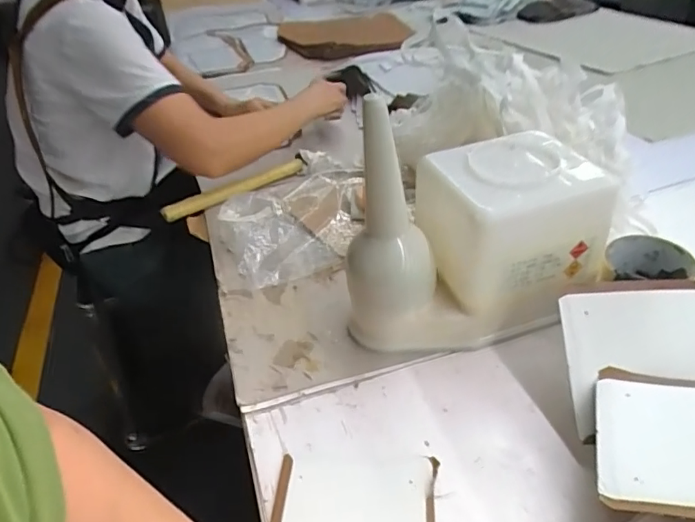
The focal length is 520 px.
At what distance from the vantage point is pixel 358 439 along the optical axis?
0.449m

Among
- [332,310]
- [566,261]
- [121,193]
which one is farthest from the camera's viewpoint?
[121,193]

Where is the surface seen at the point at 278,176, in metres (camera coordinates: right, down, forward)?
(-0.112, -0.136, 0.829)

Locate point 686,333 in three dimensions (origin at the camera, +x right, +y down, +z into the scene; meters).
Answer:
(0.282, 0.060, 0.429)

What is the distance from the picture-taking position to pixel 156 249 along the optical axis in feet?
3.224

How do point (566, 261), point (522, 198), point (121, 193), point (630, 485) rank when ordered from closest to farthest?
point (630, 485)
point (522, 198)
point (566, 261)
point (121, 193)

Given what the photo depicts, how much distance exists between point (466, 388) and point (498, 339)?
0.235 ft

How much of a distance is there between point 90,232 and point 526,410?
83.5 cm

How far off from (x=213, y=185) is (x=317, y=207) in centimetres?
18.0

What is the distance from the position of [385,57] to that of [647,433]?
0.978m

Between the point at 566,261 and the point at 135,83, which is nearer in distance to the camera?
the point at 566,261

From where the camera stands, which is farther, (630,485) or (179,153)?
(179,153)

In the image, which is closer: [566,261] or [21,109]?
[566,261]

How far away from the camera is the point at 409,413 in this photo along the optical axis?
46.4 cm

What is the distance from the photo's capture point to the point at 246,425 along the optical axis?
468mm

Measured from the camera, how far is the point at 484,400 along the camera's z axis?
0.464 meters

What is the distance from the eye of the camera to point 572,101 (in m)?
0.607

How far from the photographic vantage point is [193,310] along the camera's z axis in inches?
41.38

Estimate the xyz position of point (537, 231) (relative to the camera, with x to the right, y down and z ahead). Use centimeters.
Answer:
(16.8, -2.6, 45.6)

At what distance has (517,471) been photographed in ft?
1.374

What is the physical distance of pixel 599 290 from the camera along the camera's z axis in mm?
449

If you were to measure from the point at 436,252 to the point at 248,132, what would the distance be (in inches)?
16.51

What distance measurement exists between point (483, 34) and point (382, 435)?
1.285 metres
